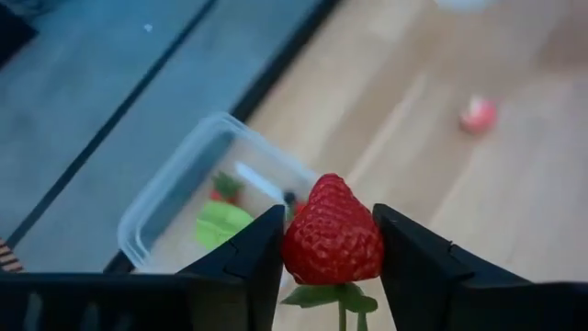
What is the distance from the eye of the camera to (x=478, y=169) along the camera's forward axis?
29.5 centimetres

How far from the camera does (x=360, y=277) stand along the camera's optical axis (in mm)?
84

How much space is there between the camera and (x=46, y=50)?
1.716 metres

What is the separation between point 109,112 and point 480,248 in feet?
5.352

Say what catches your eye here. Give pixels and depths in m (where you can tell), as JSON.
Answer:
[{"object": "red strawberry", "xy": [333, 243], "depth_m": 0.084}, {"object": "tupperware", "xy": [185, 197]}]

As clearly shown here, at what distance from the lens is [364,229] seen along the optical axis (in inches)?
3.39

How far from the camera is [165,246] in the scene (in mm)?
303

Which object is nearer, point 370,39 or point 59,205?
point 370,39

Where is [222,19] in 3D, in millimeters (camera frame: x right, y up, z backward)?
(-374, 752, -1494)

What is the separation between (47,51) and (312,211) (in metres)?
2.280

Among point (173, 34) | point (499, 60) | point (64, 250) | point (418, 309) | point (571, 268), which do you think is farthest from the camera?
point (173, 34)

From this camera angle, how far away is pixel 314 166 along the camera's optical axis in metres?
0.332

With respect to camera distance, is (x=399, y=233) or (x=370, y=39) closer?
(x=399, y=233)

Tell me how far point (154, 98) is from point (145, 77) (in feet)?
0.413

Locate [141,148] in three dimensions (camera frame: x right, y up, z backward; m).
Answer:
(-0.721, 0.094, -1.377)

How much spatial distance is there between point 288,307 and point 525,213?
0.237 metres

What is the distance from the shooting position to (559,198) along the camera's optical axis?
0.891 ft

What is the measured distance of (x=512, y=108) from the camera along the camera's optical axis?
30.7 centimetres
